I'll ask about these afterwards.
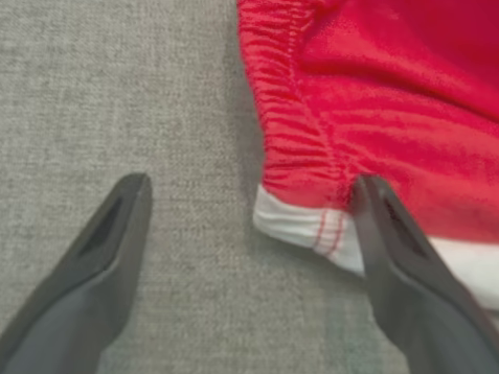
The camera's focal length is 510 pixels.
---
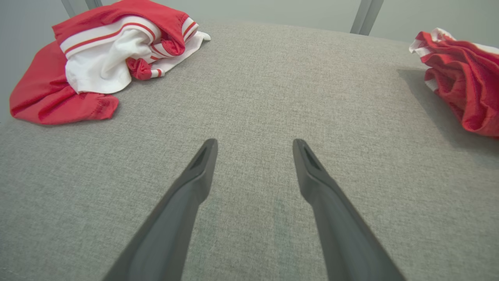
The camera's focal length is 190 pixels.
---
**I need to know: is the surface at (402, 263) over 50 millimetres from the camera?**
Yep.

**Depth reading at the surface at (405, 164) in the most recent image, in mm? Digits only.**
157

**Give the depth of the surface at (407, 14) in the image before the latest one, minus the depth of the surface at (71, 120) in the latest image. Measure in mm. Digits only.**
-41

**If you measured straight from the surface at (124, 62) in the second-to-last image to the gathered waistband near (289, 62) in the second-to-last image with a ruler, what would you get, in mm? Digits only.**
44

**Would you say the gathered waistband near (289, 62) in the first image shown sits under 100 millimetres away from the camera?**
Nope.

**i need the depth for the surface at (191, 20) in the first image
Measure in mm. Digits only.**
146

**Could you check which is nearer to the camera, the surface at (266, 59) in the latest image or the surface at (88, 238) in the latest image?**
surface at (88, 238) in the latest image

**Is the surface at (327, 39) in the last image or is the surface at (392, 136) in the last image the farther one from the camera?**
surface at (327, 39) in the last image

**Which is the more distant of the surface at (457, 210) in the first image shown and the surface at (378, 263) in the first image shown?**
surface at (457, 210) in the first image shown

